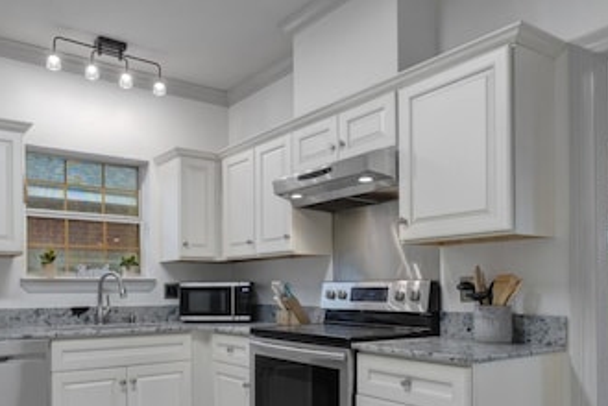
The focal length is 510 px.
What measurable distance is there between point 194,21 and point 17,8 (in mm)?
1063

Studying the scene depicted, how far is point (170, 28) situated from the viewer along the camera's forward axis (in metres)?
3.38

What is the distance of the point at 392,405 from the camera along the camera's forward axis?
7.12 feet

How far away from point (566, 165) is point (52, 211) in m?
3.03

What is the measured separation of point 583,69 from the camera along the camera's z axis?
2488 millimetres

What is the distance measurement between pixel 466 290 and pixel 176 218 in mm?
2062

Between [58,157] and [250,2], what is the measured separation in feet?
5.57

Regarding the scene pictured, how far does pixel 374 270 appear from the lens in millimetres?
3155

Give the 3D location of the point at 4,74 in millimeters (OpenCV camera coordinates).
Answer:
(-2003, -868, 3253)

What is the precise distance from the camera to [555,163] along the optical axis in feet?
8.11

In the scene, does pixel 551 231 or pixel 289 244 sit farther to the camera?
pixel 289 244

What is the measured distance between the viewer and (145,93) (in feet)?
13.0

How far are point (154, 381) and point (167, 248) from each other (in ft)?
3.58

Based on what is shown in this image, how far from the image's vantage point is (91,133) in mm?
3634

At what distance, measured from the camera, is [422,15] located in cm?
299

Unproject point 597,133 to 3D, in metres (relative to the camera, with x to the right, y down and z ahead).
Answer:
(1.15, -0.25, 2.45)

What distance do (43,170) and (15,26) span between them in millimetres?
942

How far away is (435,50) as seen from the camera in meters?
3.03

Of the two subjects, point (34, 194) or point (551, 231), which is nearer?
point (551, 231)

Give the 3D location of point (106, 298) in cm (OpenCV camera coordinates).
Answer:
(-144, 69, 350)

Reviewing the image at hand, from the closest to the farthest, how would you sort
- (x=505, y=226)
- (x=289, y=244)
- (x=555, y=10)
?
1. (x=505, y=226)
2. (x=555, y=10)
3. (x=289, y=244)

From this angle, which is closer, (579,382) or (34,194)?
(579,382)

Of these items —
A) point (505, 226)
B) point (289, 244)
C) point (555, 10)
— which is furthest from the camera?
point (289, 244)
